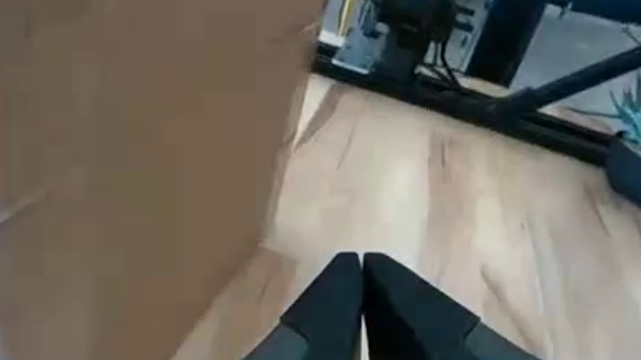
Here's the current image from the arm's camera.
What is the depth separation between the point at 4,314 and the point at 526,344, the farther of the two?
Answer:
23.5cm
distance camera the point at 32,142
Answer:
12.0cm
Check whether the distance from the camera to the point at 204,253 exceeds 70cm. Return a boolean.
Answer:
false
